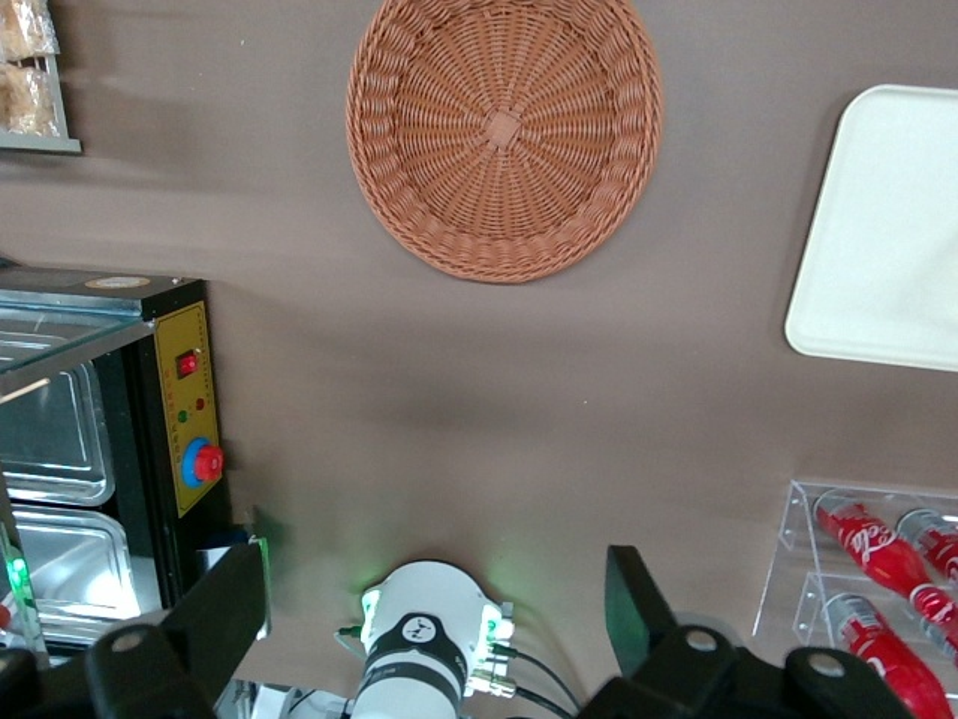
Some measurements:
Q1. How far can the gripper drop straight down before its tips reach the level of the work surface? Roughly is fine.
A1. 500 mm

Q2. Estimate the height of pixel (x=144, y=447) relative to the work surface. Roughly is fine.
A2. 133 mm

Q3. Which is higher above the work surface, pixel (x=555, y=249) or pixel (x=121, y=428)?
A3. pixel (x=121, y=428)

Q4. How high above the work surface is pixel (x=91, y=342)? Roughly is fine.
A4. 198 mm

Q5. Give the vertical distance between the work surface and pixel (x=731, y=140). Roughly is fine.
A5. 0 mm

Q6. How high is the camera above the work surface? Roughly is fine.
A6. 635 mm

